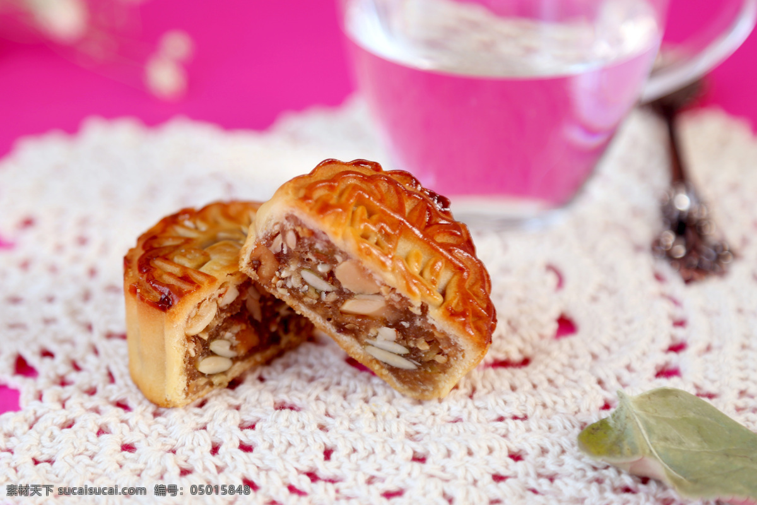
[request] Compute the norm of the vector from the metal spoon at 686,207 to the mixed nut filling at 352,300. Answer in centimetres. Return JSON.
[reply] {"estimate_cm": 11.7}
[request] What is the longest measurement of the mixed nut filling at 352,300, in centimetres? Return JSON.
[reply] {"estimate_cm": 4.6}
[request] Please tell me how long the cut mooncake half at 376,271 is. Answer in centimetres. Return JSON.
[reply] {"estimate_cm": 5.4}
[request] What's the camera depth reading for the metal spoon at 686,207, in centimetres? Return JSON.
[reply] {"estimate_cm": 30.9}
